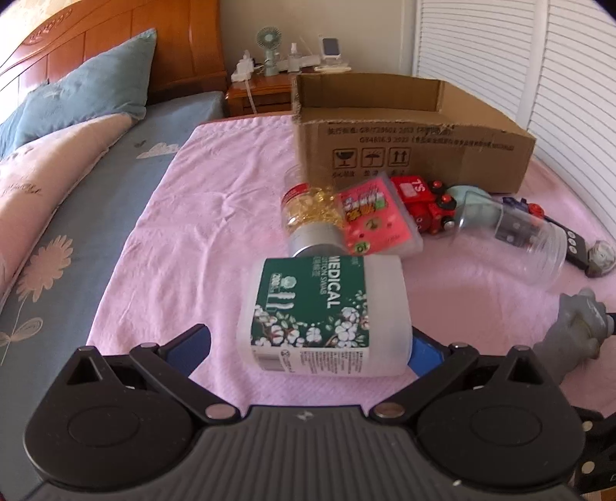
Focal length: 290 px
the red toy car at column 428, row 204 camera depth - 8.5 inches
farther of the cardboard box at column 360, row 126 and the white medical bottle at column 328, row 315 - the cardboard box
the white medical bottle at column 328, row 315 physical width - 3.2 inches
